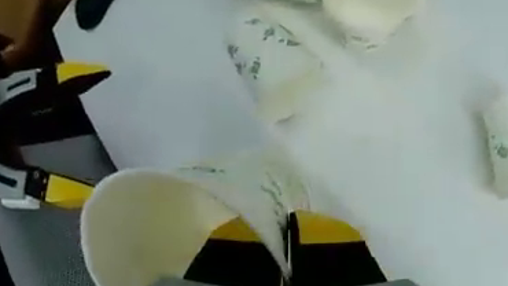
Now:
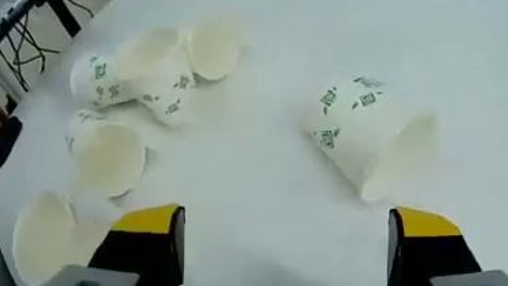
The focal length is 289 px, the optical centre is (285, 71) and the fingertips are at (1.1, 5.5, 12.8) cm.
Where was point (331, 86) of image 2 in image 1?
out of view
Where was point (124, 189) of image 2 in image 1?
[292, 112]
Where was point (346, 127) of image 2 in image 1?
out of view
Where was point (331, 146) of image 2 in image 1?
[501, 157]
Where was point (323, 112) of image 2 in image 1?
out of view
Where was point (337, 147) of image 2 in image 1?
[505, 161]
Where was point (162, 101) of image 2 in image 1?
[367, 43]
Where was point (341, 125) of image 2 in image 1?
out of view
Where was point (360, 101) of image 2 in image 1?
out of view
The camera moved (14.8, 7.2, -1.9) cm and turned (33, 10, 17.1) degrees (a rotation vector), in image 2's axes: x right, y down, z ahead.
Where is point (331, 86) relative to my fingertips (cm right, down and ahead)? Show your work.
In image 1: out of view, so can't triangulate
Depth ≈ 18.9 cm
Right of the camera = (x - centre x) × depth / focal length = (331 - 285) × 18.9 / 289 = 3.0 cm
Down from the camera = (y - centre y) × depth / focal length = (86 - 71) × 18.9 / 289 = 1.0 cm
From the fingertips = (right, down, depth) - fingertips = (3.0, 1.0, 18.9) - (1.1, 5.5, 12.8) = (1.9, -4.5, 6.1) cm
Between the fingers? no
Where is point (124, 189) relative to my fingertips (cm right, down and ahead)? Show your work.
In image 1: (292, 112)
Lens distortion: too large to triangulate
Depth ≈ 22.1 cm
Right of the camera ≈ -14.9 cm
Down from the camera ≈ 10.9 cm
From the fingertips = (right, down, depth) - fingertips = (-14.9, 10.9, 22.1) - (1.1, 5.5, 12.8) = (-16.0, 5.4, 9.3) cm
Between the fingers? no
